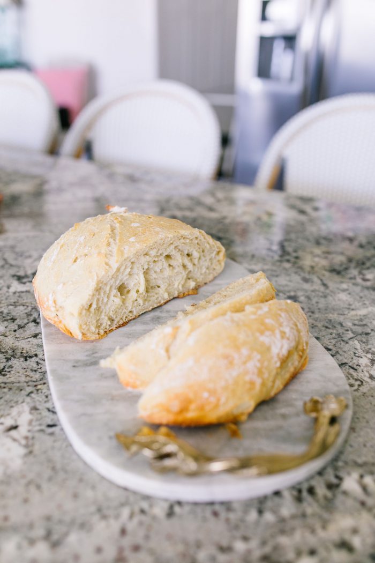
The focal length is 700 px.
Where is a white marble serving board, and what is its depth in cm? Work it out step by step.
Location: (118, 413)
Edge pixels: (50, 390), (343, 439)
Size in pixels = sqrt((343 - 50)^2 + (439 - 390)^2) = 297 px
Actual size ≈ 22.8 cm
Distance = focal length * actual size / size in pixels = 700 * 22.8 / 297 = 53.7 cm
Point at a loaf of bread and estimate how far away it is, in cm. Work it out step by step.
Location: (120, 269)
Edge pixels: (36, 296), (216, 241)
Size in pixels = sqrt((216 - 36)^2 + (296 - 241)^2) = 188 px
Actual size ≈ 17.2 cm
Distance = focal length * actual size / size in pixels = 700 * 17.2 / 188 = 64.0 cm
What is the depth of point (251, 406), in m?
0.533
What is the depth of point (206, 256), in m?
0.693
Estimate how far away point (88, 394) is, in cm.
56.1
